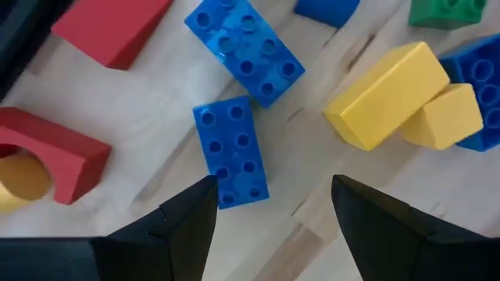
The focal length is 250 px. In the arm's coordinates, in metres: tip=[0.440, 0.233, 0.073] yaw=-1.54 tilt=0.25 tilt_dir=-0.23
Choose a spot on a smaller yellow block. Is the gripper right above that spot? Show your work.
Smaller yellow block: at (452, 115)
Spot straight below the gripper: (265, 167)
Offset right in the picture ≈ 0.108 m
Offset up in the picture ≈ 0.030 m
Picture right, in the arm's axes = (cos(yaw), sin(yaw)) = (cos(-1.54), sin(-1.54)) = (0.031, -1.000)
Picture up, in the arm's axes = (-sin(yaw), cos(yaw)) = (1.000, 0.031)
Move = offset right * picture right + offset up * picture up = 0.108 * (0.031, -1.000) + 0.030 * (1.000, 0.031) = (0.033, -0.107) m
Goal = tip + move = (0.440, 0.233) + (0.033, -0.107) = (0.473, 0.126) m
Distance to move = sqrt(0.033^2 + (-0.107)^2) = 0.112 m
Lined up (within 0.02 m)? 0.112 >= 0.02, so no
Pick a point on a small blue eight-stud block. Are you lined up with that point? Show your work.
Small blue eight-stud block: at (233, 150)
Spot straight below the gripper: (265, 167)
Offset right in the picture ≈ -0.019 m
Offset up in the picture ≈ 0.011 m
Picture right, in the arm's axes = (cos(yaw), sin(yaw)) = (cos(-1.54), sin(-1.54)) = (0.031, -1.000)
Picture up, in the arm's axes = (-sin(yaw), cos(yaw)) = (1.000, 0.031)
Move = offset right * picture right + offset up * picture up = -0.019 * (0.031, -1.000) + 0.011 * (1.000, 0.031) = (0.010, 0.019) m
Goal = tip + move = (0.440, 0.233) + (0.010, 0.019) = (0.450, 0.252) m
Distance to move = sqrt(0.010^2 + 0.019^2) = 0.021 m
Lined up (within 0.02 m)? 0.021 >= 0.02, so no
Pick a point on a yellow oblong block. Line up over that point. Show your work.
Yellow oblong block: at (387, 93)
Spot straight below the gripper: (265, 167)
Offset right in the picture ≈ 0.066 m
Offset up in the picture ≈ 0.043 m
Picture right, in the arm's axes = (cos(yaw), sin(yaw)) = (cos(-1.54), sin(-1.54)) = (0.031, -1.000)
Picture up, in the arm's axes = (-sin(yaw), cos(yaw)) = (1.000, 0.031)
Move = offset right * picture right + offset up * picture up = 0.066 * (0.031, -1.000) + 0.043 * (1.000, 0.031) = (0.045, -0.065) m
Goal = tip + move = (0.440, 0.233) + (0.045, -0.065) = (0.485, 0.168) m
Distance to move = sqrt(0.045^2 + (-0.065)^2) = 0.079 m
Lined up before moving (within 0.02 m)? 0.079 >= 0.02, so no
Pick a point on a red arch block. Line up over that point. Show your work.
Red arch block: at (47, 152)
Spot straight below the gripper: (265, 167)
Offset right in the picture ≈ -0.114 m
Offset up in the picture ≈ 0.013 m
Picture right, in the arm's axes = (cos(yaw), sin(yaw)) = (cos(-1.54), sin(-1.54)) = (0.031, -1.000)
Picture up, in the arm's axes = (-sin(yaw), cos(yaw)) = (1.000, 0.031)
Move = offset right * picture right + offset up * picture up = -0.114 * (0.031, -1.000) + 0.013 * (1.000, 0.031) = (0.009, 0.114) m
Goal = tip + move = (0.440, 0.233) + (0.009, 0.114) = (0.449, 0.347) m
Distance to move = sqrt(0.009^2 + 0.114^2) = 0.114 m
Lined up before moving (within 0.02 m)? 0.114 >= 0.02, so no
